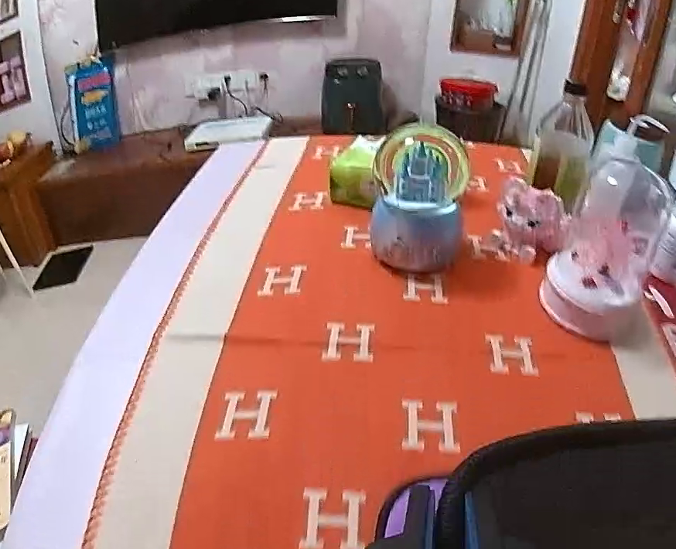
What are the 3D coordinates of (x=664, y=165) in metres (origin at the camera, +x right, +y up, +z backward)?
(0.495, 0.204, -0.616)

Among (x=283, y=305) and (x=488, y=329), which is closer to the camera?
(x=488, y=329)

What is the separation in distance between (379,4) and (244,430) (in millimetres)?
1904

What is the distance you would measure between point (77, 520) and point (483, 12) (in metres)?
2.052

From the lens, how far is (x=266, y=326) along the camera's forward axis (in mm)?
459

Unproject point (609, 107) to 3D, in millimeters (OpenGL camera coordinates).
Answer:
(824, 588, -1297)

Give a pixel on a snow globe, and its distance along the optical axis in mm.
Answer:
(416, 213), 480 mm

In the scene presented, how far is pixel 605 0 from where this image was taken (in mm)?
1131

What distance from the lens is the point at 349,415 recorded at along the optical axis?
1.215ft

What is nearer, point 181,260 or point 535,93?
point 181,260

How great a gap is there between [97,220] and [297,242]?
6.026 ft

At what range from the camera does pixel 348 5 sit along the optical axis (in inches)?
70.67

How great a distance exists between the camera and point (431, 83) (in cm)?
186.9

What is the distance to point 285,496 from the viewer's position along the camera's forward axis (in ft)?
1.036

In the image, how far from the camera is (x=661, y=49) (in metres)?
0.914

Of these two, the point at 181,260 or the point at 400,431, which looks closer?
the point at 400,431

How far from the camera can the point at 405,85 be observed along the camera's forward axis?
1948mm

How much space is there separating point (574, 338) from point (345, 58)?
180.8 cm

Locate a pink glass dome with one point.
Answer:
(606, 259)
